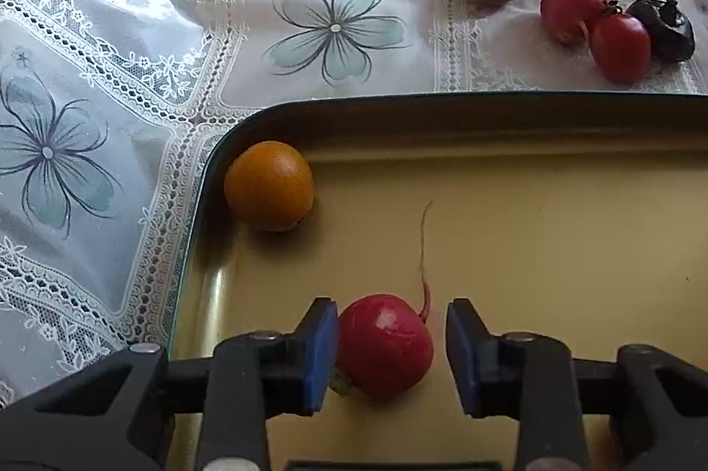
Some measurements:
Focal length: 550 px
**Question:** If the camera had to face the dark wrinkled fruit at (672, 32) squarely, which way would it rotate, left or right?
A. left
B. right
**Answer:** B

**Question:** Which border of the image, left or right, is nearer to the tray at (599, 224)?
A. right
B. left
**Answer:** A

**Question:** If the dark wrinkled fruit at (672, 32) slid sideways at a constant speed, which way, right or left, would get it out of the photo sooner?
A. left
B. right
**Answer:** B

